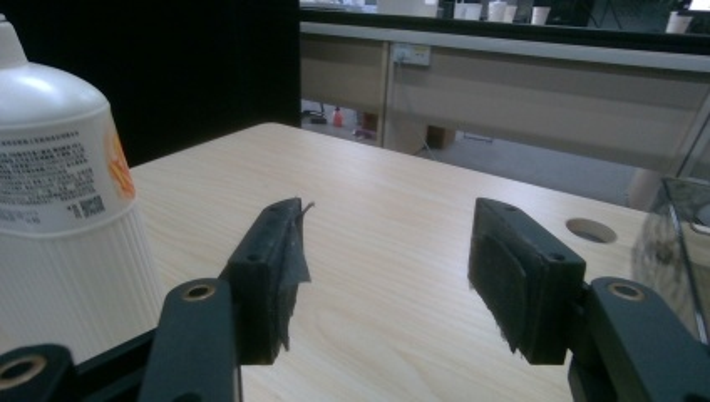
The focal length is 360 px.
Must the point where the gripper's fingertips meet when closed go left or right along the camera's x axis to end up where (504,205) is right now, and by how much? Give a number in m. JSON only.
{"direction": "right", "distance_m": 0.030}

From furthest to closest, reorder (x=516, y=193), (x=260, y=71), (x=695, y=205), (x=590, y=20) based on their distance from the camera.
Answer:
(x=590, y=20), (x=260, y=71), (x=516, y=193), (x=695, y=205)

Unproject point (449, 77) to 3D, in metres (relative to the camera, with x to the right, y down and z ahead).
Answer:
(0.407, -0.528, 1.539)

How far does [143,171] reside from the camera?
1.590ft

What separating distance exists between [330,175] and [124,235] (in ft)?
1.006

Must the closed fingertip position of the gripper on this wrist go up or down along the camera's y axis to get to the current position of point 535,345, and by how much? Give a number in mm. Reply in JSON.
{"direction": "down", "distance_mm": 22}

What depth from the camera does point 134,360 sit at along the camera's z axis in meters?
0.063

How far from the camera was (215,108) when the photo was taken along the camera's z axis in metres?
1.515

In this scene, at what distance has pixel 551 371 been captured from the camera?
0.735 feet

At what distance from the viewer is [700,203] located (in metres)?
0.305

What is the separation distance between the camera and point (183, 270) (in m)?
0.313

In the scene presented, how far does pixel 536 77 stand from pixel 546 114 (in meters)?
0.148

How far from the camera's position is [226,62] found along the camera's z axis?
147.3 centimetres

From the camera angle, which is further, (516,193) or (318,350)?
(516,193)

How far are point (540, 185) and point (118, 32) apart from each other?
6.381 feet

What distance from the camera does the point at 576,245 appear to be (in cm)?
33.9

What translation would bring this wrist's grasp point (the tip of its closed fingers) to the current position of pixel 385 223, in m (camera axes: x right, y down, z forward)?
(0.024, 0.014, 0.264)

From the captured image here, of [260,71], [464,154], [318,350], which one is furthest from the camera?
[464,154]

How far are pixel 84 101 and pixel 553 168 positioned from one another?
234.1 cm

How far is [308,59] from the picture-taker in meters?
1.904

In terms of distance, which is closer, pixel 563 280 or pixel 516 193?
pixel 563 280

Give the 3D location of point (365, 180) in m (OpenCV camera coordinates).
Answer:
(0.016, -0.028, 0.466)

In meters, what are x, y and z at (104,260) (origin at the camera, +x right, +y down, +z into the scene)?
(-0.128, 0.030, 0.185)

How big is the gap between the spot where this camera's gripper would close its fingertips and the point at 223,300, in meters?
0.059

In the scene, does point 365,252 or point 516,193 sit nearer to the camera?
point 365,252

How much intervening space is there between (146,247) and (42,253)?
0.047m

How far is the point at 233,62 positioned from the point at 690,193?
1495 millimetres
